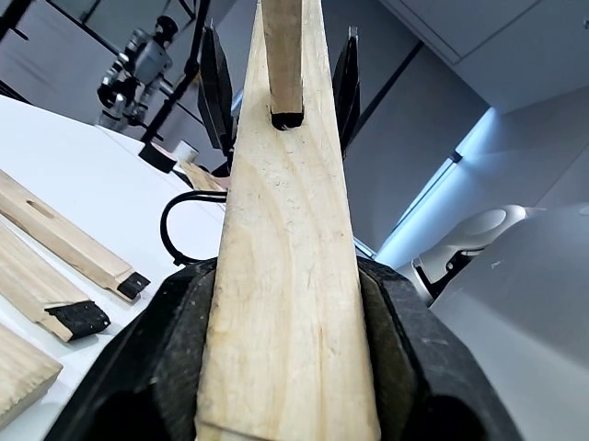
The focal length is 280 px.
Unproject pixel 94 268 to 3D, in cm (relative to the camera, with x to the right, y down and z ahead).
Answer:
(-19.5, 2.8, 27.2)

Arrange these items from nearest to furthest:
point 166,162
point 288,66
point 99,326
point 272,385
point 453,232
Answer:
point 272,385 → point 288,66 → point 99,326 → point 453,232 → point 166,162

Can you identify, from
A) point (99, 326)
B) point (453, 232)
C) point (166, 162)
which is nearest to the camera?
point (99, 326)

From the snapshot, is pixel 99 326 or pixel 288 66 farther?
pixel 99 326

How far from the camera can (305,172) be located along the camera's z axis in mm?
101

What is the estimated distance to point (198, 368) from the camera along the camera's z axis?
0.07 metres

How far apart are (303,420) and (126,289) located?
0.894ft

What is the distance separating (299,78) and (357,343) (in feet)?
0.30

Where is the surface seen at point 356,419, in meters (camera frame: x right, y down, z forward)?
(0.013, 0.039, 0.061)

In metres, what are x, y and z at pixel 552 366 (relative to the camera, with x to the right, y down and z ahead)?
(0.119, 0.058, 0.128)

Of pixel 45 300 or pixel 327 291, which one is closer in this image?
pixel 327 291

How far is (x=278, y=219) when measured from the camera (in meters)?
0.09

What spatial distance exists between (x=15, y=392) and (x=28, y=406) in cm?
1.9

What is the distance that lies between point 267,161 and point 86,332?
20.2cm

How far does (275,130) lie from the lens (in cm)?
11.1

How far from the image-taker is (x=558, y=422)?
115 millimetres

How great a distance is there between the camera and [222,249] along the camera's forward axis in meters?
0.09

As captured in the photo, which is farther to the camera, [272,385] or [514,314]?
[514,314]

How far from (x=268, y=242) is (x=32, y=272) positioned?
23.3 cm

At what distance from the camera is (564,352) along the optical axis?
0.418 feet

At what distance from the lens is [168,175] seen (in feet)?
2.63

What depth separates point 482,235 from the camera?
0.26 m

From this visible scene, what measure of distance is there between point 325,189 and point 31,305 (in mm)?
228
